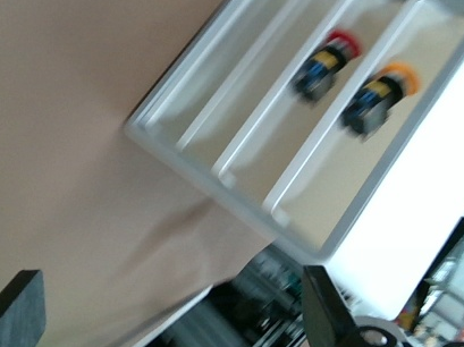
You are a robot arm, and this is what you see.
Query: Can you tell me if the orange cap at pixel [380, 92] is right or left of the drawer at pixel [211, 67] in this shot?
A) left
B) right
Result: B
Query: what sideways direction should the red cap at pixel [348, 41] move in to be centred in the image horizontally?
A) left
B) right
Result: A
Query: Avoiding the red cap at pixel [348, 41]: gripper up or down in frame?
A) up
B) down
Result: B
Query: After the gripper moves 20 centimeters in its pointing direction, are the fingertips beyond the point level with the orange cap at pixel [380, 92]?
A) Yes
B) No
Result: B
